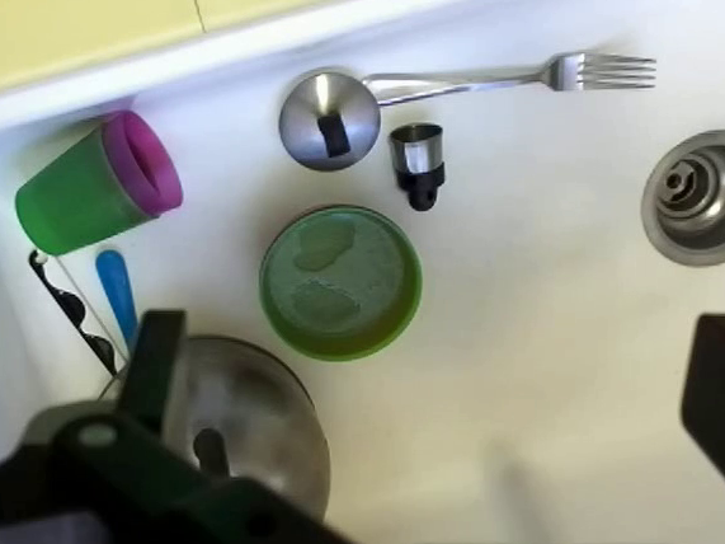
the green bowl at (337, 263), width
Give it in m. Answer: 0.118 meters.
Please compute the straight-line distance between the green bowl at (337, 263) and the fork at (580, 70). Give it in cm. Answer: 22.2 centimeters.
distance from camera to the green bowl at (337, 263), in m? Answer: 0.689 meters.
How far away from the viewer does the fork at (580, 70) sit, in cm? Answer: 66.6 centimeters.
